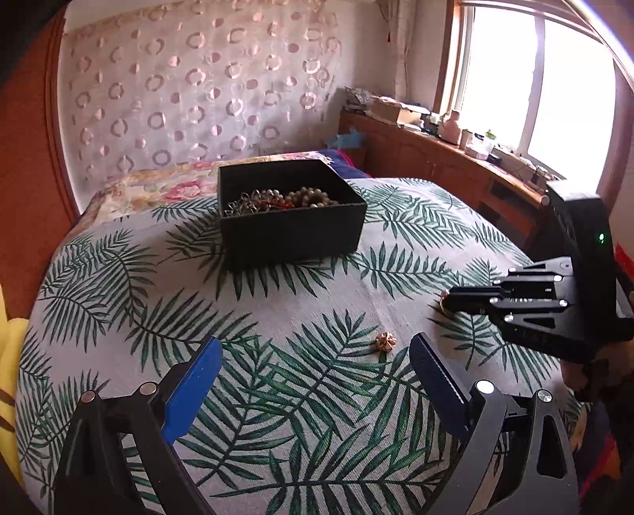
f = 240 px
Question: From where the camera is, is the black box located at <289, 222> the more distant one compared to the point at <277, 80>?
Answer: No.

